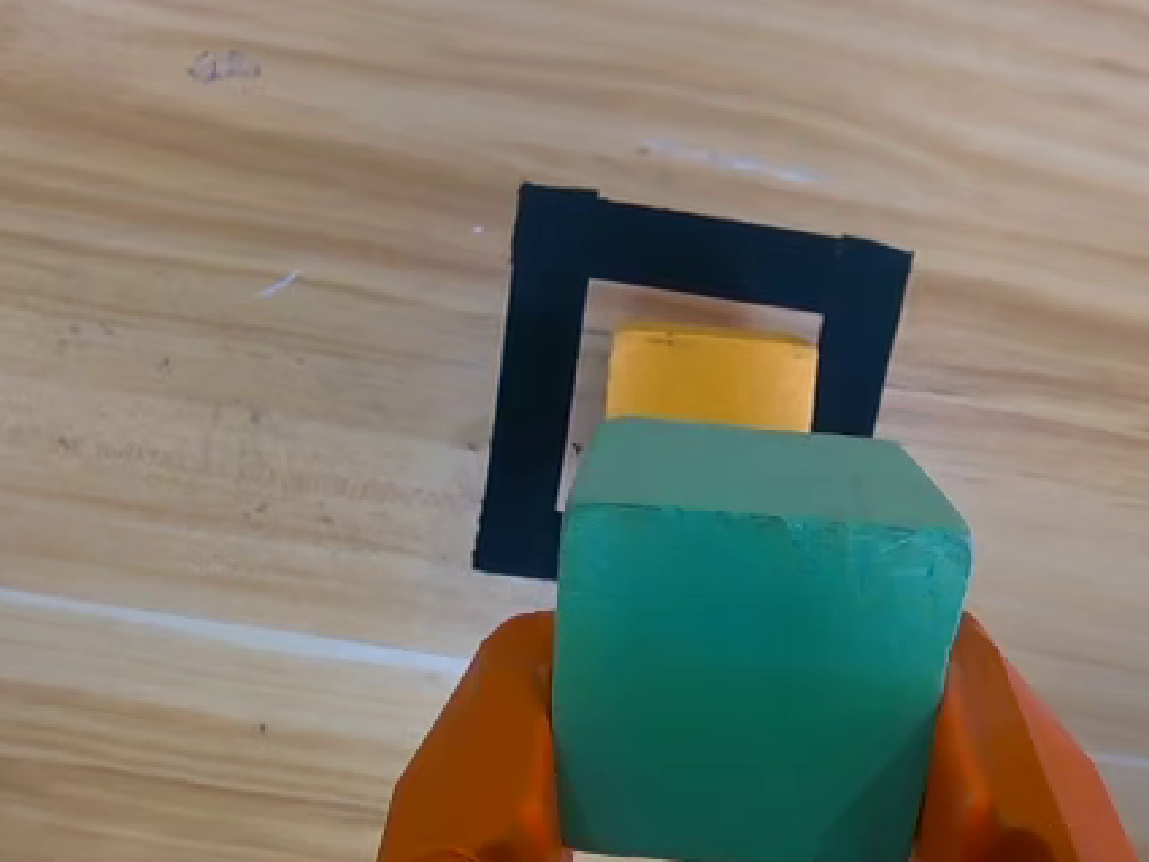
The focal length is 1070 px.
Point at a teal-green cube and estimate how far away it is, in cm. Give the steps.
Position in the image: (761, 582)
Edge pixels: (557, 630), (945, 664)
Span in the image = sqrt((945 - 557)**2 + (664 - 630)**2) = 389 px
Actual span ~ 4.0 cm
Distance from the camera = focal length * actual span / span in the image = 1070 * 4.0 / 389 = 11.0 cm
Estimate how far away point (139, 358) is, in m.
0.280
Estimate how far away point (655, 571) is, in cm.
10.7
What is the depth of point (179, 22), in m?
0.259
